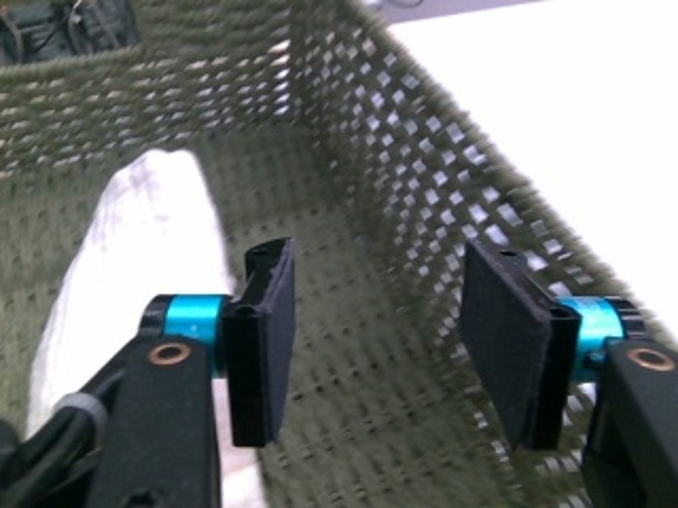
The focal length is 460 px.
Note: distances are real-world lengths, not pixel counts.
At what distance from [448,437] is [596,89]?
1.088ft

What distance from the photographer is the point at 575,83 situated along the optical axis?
389mm

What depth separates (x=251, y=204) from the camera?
0.892 feet

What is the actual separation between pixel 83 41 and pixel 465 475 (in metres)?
1.52

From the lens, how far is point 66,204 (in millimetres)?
260

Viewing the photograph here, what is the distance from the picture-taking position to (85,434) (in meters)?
0.06

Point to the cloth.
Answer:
[140, 240]

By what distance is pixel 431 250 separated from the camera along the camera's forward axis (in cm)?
19.6

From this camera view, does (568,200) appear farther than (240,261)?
Yes

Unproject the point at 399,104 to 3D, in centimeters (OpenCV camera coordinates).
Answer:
(2.4, -6.0, 18.6)

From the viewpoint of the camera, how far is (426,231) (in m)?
0.20

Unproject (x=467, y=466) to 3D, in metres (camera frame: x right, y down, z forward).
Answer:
(0.055, 0.091, 0.196)

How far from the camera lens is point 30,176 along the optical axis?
0.27 meters

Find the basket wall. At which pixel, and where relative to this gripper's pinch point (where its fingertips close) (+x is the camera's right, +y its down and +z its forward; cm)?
(395,159), offset (1.6, -4.9, 8.8)

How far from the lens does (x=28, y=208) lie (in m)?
0.26

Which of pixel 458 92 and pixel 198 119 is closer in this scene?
pixel 198 119

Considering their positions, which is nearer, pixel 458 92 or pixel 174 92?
pixel 174 92

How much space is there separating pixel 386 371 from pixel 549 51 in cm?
35.3

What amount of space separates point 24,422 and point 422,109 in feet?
0.68
